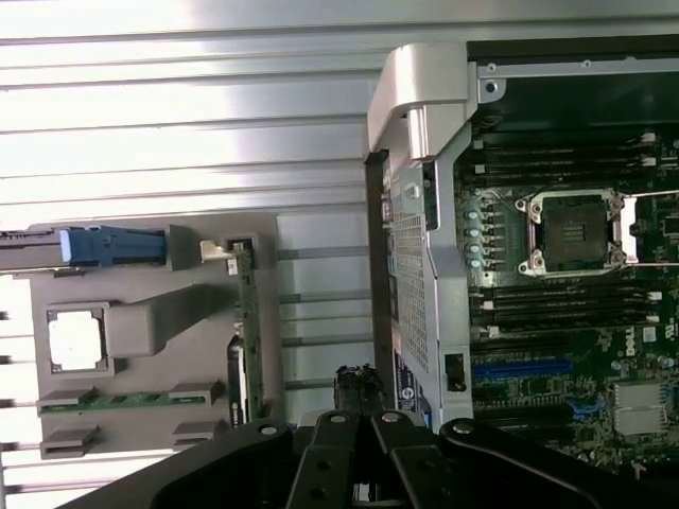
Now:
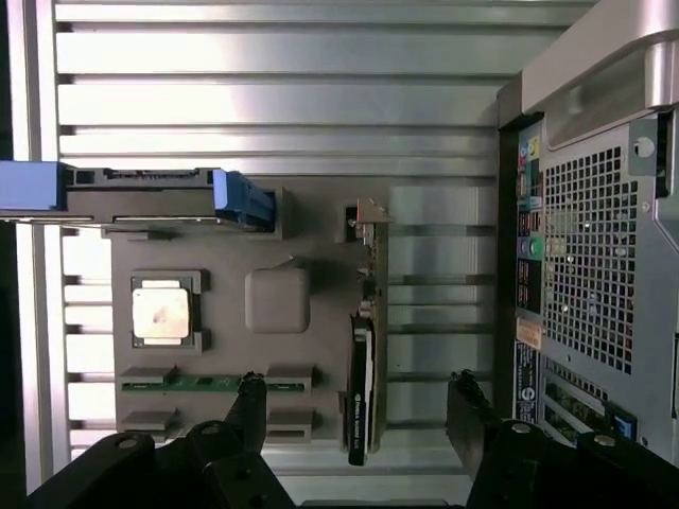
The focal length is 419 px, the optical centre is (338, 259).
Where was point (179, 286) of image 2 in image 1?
[91, 316]
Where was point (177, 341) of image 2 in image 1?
[92, 365]
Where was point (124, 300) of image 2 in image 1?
[42, 332]
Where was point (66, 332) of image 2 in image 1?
out of view
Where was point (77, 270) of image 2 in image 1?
[5, 307]
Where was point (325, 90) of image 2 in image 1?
[214, 136]
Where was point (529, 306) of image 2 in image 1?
[396, 317]
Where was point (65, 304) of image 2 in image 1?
out of view
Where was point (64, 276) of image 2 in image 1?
out of view
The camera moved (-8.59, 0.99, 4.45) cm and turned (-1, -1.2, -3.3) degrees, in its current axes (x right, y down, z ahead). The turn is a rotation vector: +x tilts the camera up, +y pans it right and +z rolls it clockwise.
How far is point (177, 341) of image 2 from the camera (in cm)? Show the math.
In image 1: (92, 365)
Lens distortion: small
Without the rotation = (92, 365) rotated by (1, 1.2, 3.3) degrees = (99, 342)
Shift in x = 99 - 177 = -78 px
Pixels from centre = 99 - 338 = -239 px
Depth = (focal length * move right - pixels from centre * move ahead) / shift = (419 * (-8.59) - (-239) * 4.45) / (-78) = (-3599.21 - (-1063.55)) / (-78) = -2535.66 / (-78) = 32.5 cm
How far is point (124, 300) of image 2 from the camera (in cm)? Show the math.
In image 1: (42, 332)
Lens distortion: small
Without the rotation = (42, 332) rotated by (1, 1.2, 3.3) degrees = (52, 307)
Shift in x = 52 - 124 = -72 px
Pixels from centre = 52 - 338 = -286 px
Depth = (focal length * move right - pixels from centre * move ahead) / shift = (419 * (-8.59) - (-286) * 4.45) / (-72) = (-3599.21 - (-1272.7)) / (-72) = -2326.51 / (-72) = 32.3 cm
